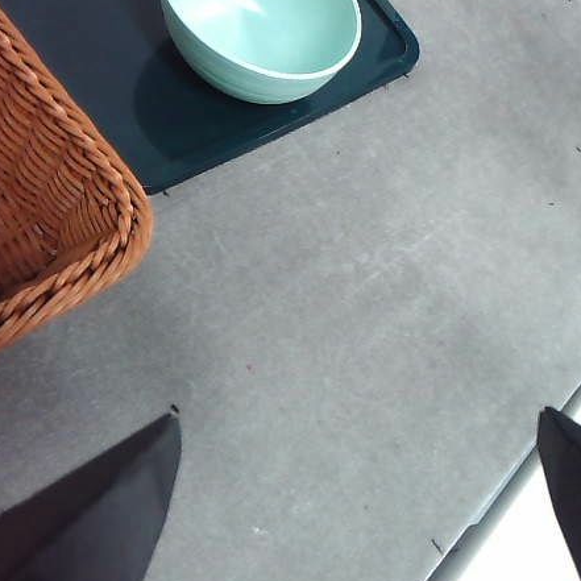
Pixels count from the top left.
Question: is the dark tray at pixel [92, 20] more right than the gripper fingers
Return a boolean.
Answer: False

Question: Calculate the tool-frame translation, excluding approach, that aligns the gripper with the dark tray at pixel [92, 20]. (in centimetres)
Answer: Left by 16.2 cm and up by 9.3 cm.

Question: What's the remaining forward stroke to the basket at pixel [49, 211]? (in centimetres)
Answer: About 17.9 cm.

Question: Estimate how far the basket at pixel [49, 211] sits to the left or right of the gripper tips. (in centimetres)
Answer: Left by 15.1 cm.

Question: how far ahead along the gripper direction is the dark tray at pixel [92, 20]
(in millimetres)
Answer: About 287 mm.

